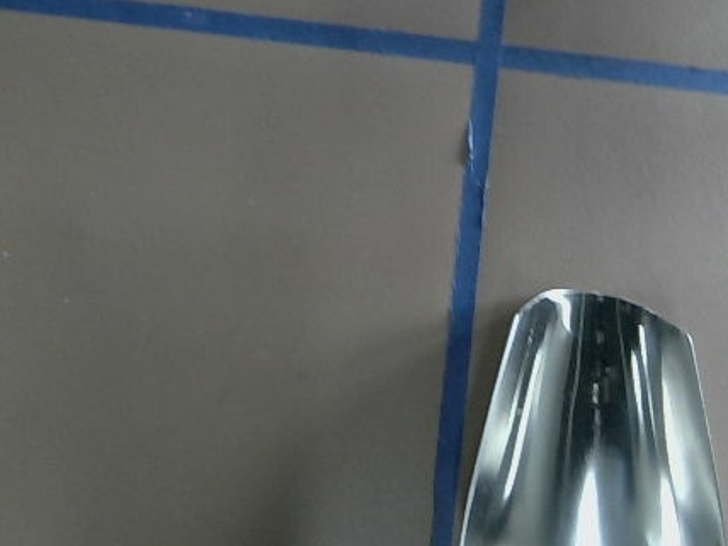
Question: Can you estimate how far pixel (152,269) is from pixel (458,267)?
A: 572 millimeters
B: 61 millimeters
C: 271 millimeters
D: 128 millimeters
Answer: D: 128 millimeters

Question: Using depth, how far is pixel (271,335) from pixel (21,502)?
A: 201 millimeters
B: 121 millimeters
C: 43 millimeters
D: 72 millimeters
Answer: B: 121 millimeters

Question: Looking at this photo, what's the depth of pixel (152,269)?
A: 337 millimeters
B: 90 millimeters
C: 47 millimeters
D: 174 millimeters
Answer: A: 337 millimeters

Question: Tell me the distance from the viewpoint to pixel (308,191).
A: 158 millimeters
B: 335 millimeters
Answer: B: 335 millimeters

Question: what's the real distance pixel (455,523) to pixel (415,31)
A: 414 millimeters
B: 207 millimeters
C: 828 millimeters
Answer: B: 207 millimeters

